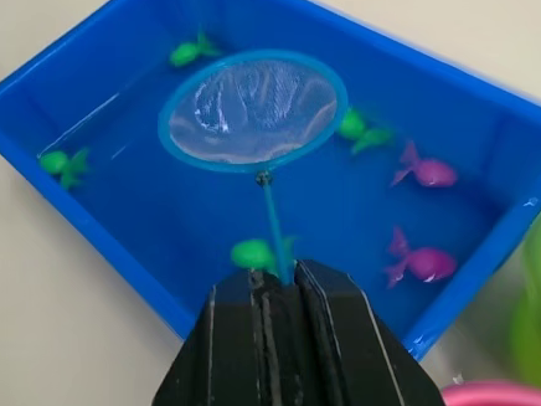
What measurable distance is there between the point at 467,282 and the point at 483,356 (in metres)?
0.054

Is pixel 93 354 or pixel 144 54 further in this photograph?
pixel 144 54

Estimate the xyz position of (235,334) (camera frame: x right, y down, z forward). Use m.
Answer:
(-0.005, 0.018, 0.065)

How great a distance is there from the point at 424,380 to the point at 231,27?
12.80 inches

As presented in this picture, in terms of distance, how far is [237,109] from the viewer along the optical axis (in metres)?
0.211

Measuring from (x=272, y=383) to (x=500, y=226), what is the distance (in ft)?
0.528

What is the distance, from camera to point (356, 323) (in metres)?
0.068

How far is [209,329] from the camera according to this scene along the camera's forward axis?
2.61 inches

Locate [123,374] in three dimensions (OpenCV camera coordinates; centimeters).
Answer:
(-7.7, 9.0, 24.6)

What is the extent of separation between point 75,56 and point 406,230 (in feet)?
0.765

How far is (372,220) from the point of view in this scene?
0.258 meters

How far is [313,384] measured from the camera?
0.063 m

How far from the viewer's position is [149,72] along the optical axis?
0.359m

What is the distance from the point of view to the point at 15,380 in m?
0.257

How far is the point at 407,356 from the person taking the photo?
0.064 meters

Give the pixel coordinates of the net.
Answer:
(252, 111)

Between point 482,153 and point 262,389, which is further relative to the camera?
point 482,153
